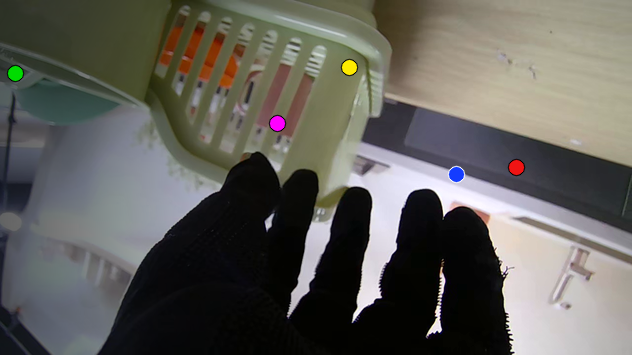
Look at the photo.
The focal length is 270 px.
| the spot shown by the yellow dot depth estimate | 0.203 meters |
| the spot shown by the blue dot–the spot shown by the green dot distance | 0.657 meters |
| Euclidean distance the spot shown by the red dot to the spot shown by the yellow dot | 0.461 meters |
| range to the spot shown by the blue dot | 0.548 meters |
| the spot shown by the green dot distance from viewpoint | 0.249 meters |
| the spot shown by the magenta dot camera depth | 0.202 meters |
